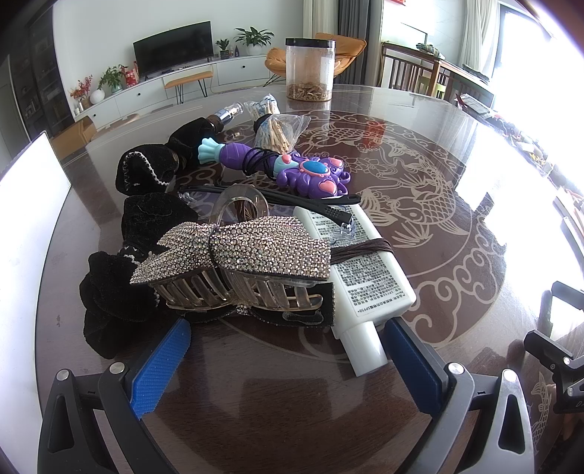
Seen from the camera, which is farther off, the surface at column 423, row 315 or the surface at column 322, row 385?
1. the surface at column 423, row 315
2. the surface at column 322, row 385
1
closest to cam between the surface at column 278, row 274 and the surface at column 462, row 283?
1. the surface at column 278, row 274
2. the surface at column 462, row 283
1
Is the surface at column 339, row 270 further away from the camera than the surface at column 402, row 123?
1. Yes
2. No
2
What's the camera's distance to the surface at column 471, row 258?
1. 9.1 centimetres
2. 14.2 centimetres
3. 5.9 centimetres
2
What's the as-the-crow-flies distance from the surface at column 462, row 283 to the surface at column 278, row 274?
1. 28.4 centimetres
2. 58.1 centimetres
3. 13.9 centimetres
3
How far is it from the surface at column 402, row 123 over to the surface at column 339, row 270?
1. 9.9 centimetres
2. 59.2 centimetres
3. 32.6 centimetres
4. 17.9 centimetres
3
How far is the surface at column 423, row 315 to the surface at column 322, row 385?
1. 11.4 centimetres
2. 2.9 centimetres
3. 4.6 centimetres
4. 7.3 centimetres
4
